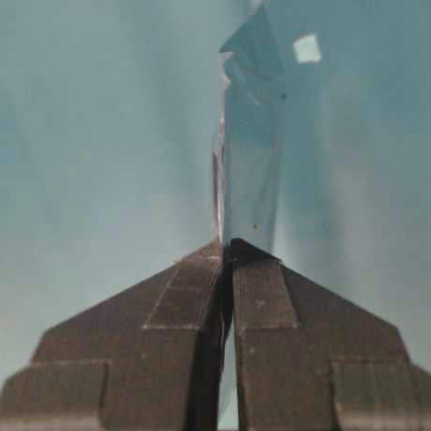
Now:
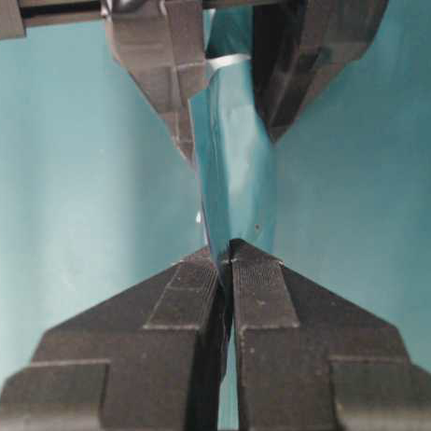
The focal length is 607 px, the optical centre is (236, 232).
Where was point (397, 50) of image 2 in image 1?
out of view
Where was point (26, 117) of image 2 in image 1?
[164, 86]
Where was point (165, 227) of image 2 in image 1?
[299, 156]
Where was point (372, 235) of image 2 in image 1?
out of view
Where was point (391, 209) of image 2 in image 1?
out of view
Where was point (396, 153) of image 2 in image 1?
out of view
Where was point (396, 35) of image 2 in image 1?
out of view
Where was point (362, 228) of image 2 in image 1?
out of view
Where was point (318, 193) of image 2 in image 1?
out of view
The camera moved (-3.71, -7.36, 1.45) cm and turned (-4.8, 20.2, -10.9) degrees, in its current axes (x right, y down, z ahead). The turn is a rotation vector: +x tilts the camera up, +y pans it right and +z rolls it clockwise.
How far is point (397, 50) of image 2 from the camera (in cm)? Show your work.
Same point in image 1: out of view, so can't triangulate
Estimated depth ≈ 28.4 cm
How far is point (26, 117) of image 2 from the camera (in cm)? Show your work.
Same point in image 1: (164, 86)
Lens distortion: small
Without the rotation = (164, 86) rotated by (4.8, -20.2, 10.9) degrees = (-37, -23)
Parallax in y = -23 − 117 = -140 px
Pixels from centre = -23 − 232 = -255 px
Depth = (focal length × move down − pixels from centre × move ahead) ÷ parallax = (607 × (-7.36) − (-255) × 1.45) ÷ (-140) = (-4467.52 − (-369.75)) ÷ (-140) = -4097.77 ÷ (-140) = 29.3 cm
